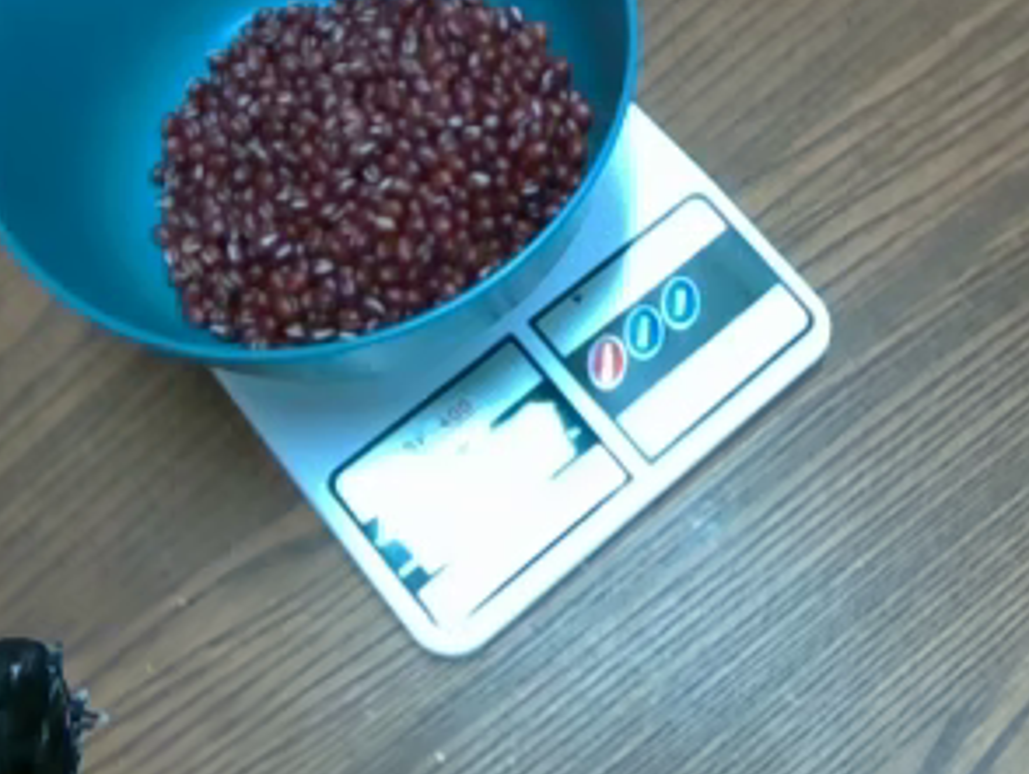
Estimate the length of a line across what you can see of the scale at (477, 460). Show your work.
True size ≈ 15.0 cm
Edge pixels: (331, 524), (740, 217)
Size in pixels = sqrt((740 - 331)^2 + (524 - 217)^2) = 511 px
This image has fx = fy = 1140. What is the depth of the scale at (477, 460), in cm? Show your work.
Depth = focal length * true size / size in pixels = 1140 * 15.0 / 511 = 33.5 cm
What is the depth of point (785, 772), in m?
0.31
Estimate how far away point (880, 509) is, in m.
0.34
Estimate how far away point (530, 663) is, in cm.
31.9
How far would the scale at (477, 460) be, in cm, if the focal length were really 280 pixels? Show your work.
Depth = focal length * true size / size in pixels = 280 * 15.0 / 511 = 8.2 cm
